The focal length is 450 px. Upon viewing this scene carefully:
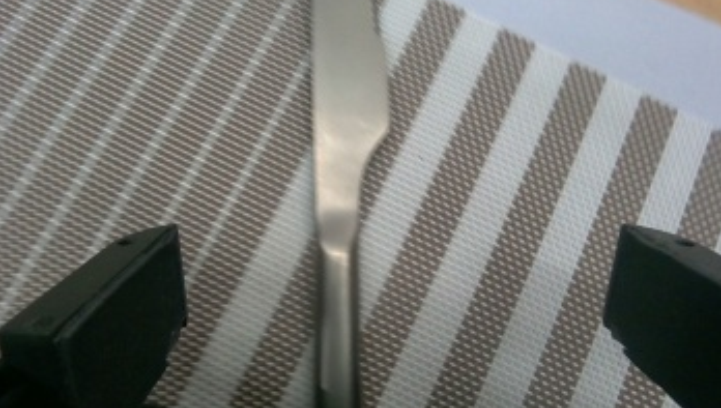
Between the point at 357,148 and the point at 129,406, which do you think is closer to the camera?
the point at 129,406

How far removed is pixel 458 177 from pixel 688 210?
6.6cm

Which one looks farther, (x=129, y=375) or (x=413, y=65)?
(x=413, y=65)

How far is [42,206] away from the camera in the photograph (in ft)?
0.376

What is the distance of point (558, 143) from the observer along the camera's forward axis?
0.421 feet

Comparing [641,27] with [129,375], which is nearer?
[129,375]

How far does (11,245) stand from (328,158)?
84 millimetres

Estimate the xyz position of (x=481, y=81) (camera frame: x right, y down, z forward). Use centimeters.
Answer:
(3.5, -3.5, 13.0)

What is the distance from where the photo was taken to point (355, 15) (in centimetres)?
13.1

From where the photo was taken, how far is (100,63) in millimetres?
123

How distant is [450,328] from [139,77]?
0.352 ft

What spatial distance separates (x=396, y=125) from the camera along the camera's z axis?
0.412 feet

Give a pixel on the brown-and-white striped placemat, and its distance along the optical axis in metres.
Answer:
(554, 175), 0.126 metres

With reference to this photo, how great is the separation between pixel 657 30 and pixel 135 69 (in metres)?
0.153

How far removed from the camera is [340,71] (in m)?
0.127

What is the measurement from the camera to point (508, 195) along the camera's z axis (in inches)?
4.89

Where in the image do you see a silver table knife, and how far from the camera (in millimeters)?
(349, 123), 125 millimeters

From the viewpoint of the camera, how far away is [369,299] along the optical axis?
4.57 inches

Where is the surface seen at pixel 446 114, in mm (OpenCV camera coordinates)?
(24, -25, 127)
